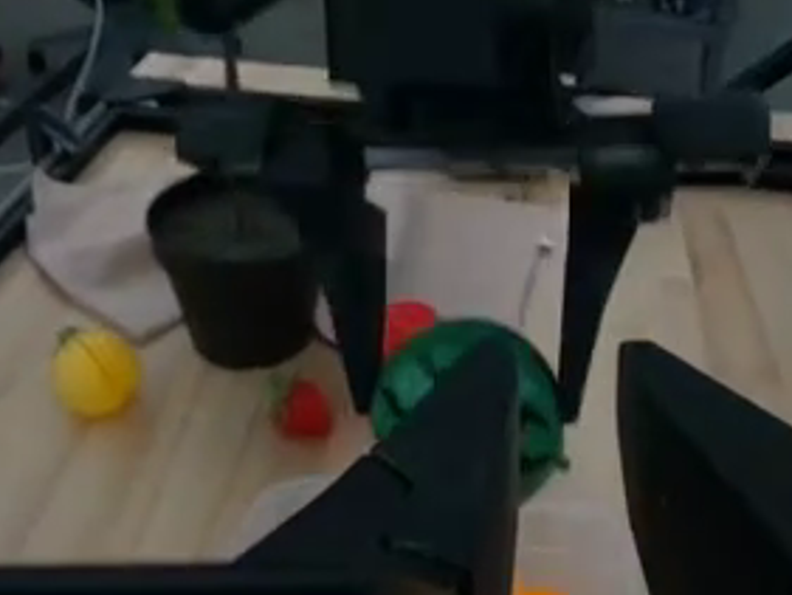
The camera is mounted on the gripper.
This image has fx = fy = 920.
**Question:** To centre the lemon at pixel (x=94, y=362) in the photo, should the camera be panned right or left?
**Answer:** left

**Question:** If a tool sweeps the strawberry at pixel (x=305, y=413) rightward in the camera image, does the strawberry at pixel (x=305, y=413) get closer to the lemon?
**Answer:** no

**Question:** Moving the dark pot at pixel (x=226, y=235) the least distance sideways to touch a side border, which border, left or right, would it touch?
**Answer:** left

